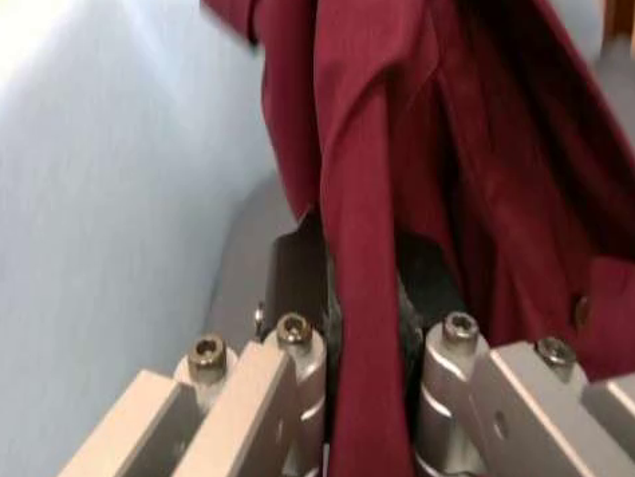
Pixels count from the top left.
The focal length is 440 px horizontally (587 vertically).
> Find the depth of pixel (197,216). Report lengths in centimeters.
About 68 cm
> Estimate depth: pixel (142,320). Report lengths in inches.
About 22 in
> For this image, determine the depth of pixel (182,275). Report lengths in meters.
About 0.64 m
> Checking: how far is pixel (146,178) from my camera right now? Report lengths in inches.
About 23 in
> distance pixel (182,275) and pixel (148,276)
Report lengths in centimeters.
About 7 cm
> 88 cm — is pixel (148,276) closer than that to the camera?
Yes
